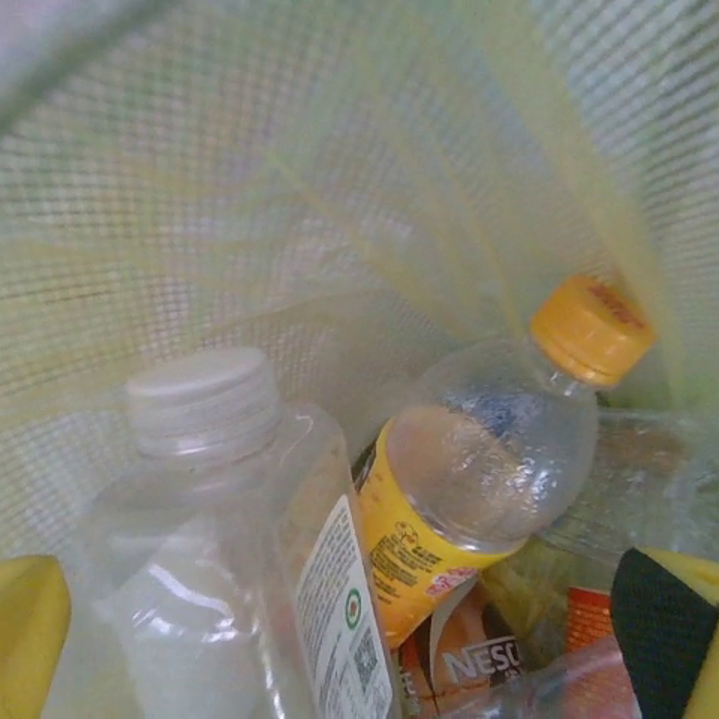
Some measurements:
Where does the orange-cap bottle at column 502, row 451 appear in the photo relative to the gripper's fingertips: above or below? Above.
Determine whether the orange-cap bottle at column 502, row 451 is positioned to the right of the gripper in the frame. Yes.
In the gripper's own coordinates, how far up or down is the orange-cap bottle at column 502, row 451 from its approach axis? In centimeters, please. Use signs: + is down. 2.9
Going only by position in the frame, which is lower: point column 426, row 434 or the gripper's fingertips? The gripper's fingertips.
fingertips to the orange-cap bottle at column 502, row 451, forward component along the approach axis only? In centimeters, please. 7.9
